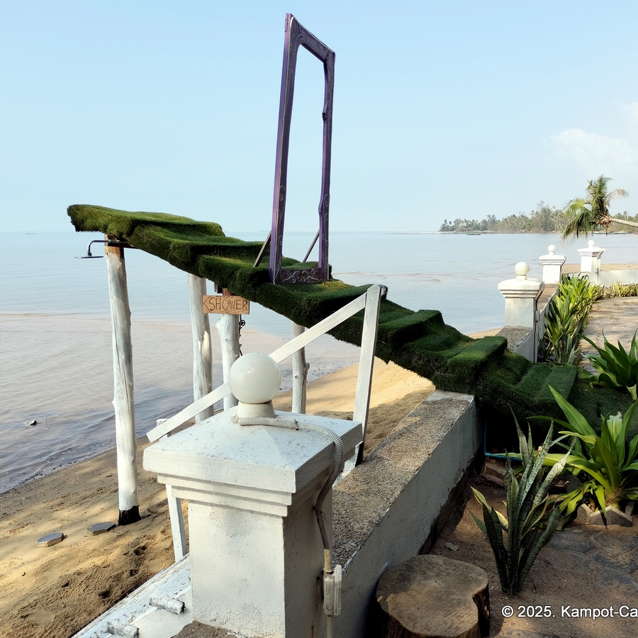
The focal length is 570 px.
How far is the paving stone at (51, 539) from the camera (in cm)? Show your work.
Opposite edges: (35, 544), (64, 534)
Actual size ≈ 28.4 cm
Size in pixels = √((64 − 35)² + (544 − 534)²) = 31 px
Distance from the camera = focal length × actual size / size in pixels = 570 × 28.4 / 31 = 522.2 cm
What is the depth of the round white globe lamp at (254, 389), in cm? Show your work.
Opposite edges: (253, 352), (253, 417)
Actual size ≈ 17.4 cm
Size in pixels = 417 − 352 = 65 px
Distance from the camera = focal length × actual size / size in pixels = 570 × 17.4 / 65 = 152.6 cm
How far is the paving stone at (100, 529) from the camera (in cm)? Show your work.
Opposite edges: (88, 531), (114, 523)
Actual size ≈ 26.1 cm
Size in pixels = √((114 − 88)² + (531 − 523)²) = 27 px
Distance from the camera = focal length × actual size / size in pixels = 570 × 26.1 / 27 = 551.0 cm
